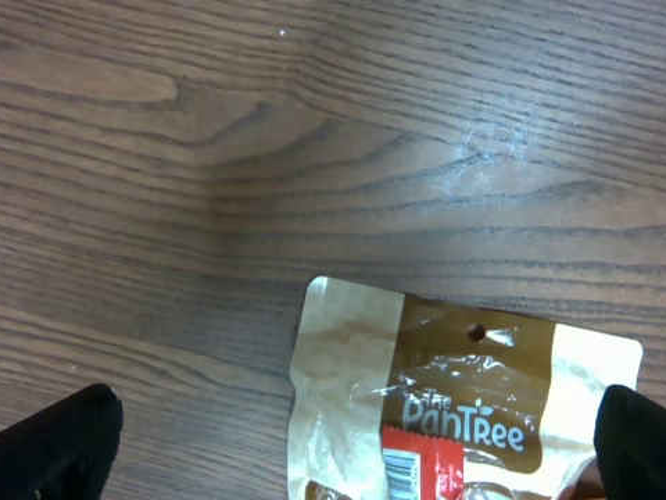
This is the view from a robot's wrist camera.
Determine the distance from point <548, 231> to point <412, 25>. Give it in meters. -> Just about 0.103 m.
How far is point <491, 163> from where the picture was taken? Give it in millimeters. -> Maybe 188 mm.
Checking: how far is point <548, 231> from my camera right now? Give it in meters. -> About 0.192 m.
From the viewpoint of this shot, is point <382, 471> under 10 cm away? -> no
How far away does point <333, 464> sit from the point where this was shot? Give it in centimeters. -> About 20.5 cm from the camera.
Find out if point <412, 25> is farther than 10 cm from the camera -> yes
